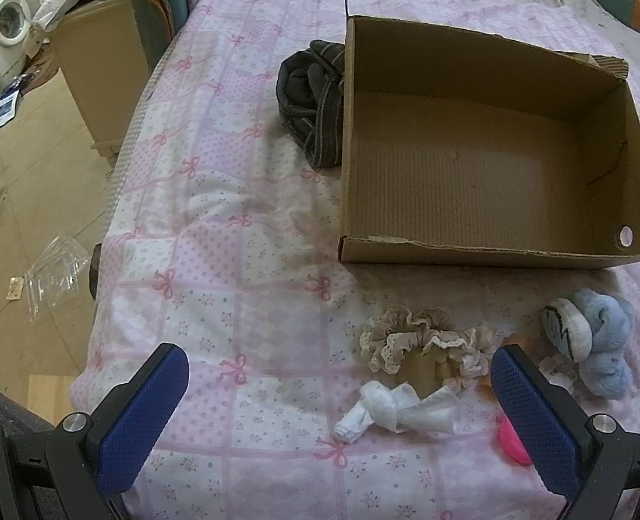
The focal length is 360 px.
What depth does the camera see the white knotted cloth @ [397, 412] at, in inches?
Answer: 8.8 inches.
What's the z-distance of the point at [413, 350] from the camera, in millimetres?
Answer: 221 millimetres.
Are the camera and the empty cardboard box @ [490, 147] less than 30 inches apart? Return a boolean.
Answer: True
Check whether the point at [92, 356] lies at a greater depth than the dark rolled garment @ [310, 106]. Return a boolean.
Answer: False
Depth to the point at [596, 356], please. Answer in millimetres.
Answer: 197 millimetres.
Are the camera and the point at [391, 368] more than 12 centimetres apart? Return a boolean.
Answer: True
